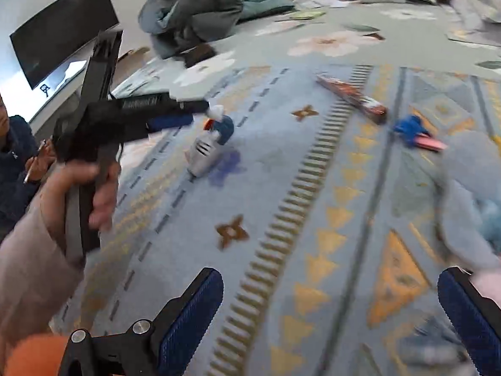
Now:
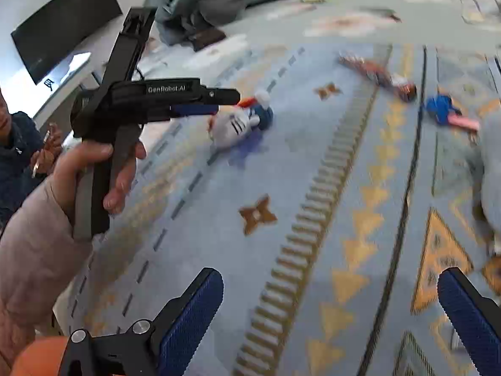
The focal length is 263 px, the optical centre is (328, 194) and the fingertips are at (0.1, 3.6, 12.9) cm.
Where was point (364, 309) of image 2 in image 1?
[323, 322]
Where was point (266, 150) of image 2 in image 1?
[244, 170]
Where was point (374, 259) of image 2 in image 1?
[334, 276]
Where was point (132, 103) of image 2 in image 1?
[109, 121]
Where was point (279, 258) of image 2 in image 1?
[248, 273]
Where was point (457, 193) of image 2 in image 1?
[418, 214]
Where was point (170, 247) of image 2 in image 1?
[153, 259]
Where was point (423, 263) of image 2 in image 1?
[380, 280]
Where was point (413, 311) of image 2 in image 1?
[368, 325]
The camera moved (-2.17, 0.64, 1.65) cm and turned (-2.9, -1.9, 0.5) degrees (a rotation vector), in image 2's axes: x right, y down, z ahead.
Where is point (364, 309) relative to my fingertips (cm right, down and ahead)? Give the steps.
Same point in image 1: (323, 322)
Lens distortion: too large to triangulate
Estimated depth ≈ 16.6 cm
Right of the camera ≈ 2.4 cm
Down from the camera ≈ 7.9 cm
From the fingertips = (right, down, depth) - fingertips = (2.4, 7.9, 16.6) - (0.1, 3.6, 12.9) = (2.3, 4.3, 3.7) cm
Between the fingers? no
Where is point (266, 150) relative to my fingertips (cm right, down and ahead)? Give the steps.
Same point in image 1: (244, 170)
Lens distortion: too large to triangulate
Estimated depth ≈ 28.2 cm
Right of the camera ≈ -6.8 cm
Down from the camera ≈ -4.8 cm
From the fingertips = (right, down, depth) - fingertips = (-6.8, -4.8, 28.2) - (0.1, 3.6, 12.9) = (-6.9, -8.4, 15.3) cm
Between the fingers? no
